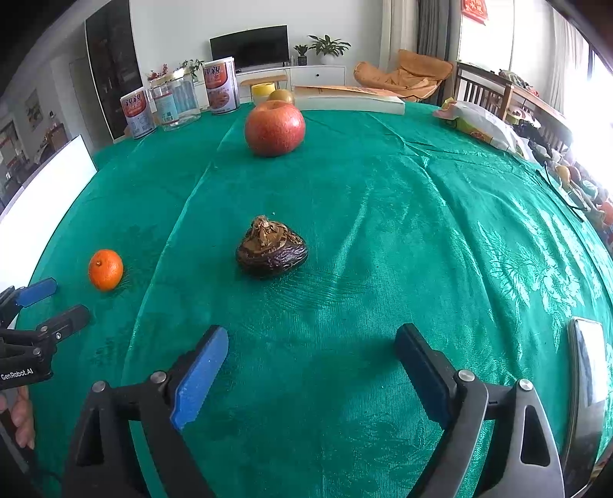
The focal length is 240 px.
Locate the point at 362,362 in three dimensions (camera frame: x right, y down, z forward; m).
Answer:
(0.026, 0.049, 0.109)

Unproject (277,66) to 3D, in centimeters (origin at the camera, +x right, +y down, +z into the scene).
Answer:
(-37.3, -223.2, 196.1)

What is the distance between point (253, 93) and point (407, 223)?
0.41 metres

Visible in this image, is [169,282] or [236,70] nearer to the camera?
[169,282]

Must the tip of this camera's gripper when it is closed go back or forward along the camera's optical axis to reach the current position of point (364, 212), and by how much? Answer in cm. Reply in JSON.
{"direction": "forward", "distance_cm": 4.7}

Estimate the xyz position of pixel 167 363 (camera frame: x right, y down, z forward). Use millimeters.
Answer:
(-82, 57, 108)

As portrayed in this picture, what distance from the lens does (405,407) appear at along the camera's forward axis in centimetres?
9.3

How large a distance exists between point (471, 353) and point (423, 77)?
223.9cm

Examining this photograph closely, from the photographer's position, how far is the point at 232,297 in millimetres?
135

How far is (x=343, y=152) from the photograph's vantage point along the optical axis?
0.787 ft

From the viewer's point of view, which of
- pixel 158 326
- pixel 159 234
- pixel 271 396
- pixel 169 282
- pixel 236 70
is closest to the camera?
pixel 271 396

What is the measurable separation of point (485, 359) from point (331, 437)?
3.78 inches

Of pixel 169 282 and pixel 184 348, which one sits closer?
pixel 184 348

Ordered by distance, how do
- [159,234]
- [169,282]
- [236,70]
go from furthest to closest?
[236,70]
[159,234]
[169,282]

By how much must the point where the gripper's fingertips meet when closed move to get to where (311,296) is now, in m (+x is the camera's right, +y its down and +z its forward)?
(0.000, -0.018, 0.005)

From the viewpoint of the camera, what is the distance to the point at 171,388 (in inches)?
2.48

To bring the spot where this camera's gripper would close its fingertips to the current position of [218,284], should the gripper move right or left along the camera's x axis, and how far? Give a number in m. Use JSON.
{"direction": "left", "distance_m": 0.059}

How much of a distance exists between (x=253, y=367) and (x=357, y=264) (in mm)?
87

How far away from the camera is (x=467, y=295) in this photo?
0.419ft

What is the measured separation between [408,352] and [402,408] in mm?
30

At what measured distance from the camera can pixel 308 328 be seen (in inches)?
4.79

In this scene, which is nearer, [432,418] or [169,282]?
[432,418]

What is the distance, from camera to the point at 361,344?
0.377ft

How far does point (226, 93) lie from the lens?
351 millimetres

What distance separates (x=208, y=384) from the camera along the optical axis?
8.6 centimetres

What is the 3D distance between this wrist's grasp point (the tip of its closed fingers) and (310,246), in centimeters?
5.5
